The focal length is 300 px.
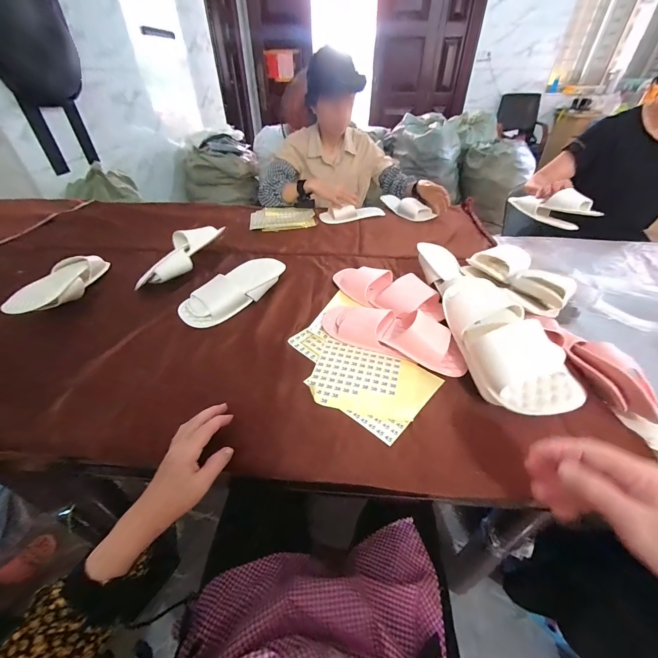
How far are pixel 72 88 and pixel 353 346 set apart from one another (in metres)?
1.953

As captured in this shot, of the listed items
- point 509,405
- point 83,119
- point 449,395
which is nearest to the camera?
point 509,405

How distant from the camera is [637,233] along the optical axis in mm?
1311

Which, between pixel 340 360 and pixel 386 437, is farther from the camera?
pixel 340 360

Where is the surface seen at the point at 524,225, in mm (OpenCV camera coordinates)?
(959, -509, 1484)

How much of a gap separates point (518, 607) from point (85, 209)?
6.363 ft

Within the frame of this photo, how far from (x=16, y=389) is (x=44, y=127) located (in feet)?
4.253

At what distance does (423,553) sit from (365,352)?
350 mm

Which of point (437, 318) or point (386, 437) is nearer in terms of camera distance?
point (386, 437)

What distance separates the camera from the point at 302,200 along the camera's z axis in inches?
42.20

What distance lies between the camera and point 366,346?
550 millimetres

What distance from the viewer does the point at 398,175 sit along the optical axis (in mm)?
1207

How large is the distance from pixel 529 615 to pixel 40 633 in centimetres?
115.7

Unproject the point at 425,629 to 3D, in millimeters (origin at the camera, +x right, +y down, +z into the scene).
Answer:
(133, 415, 419)

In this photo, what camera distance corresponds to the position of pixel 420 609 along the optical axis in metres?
0.437

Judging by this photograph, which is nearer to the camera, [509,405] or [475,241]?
[509,405]

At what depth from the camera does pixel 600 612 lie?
776mm

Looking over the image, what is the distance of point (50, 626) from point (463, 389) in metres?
0.531

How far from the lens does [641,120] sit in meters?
1.114

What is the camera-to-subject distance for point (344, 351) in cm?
54.2

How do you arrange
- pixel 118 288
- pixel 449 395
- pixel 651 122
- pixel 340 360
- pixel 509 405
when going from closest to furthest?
pixel 509 405, pixel 449 395, pixel 340 360, pixel 118 288, pixel 651 122

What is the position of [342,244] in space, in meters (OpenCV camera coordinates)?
(0.042, -0.265, 0.952)

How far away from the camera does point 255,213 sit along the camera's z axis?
3.490 ft
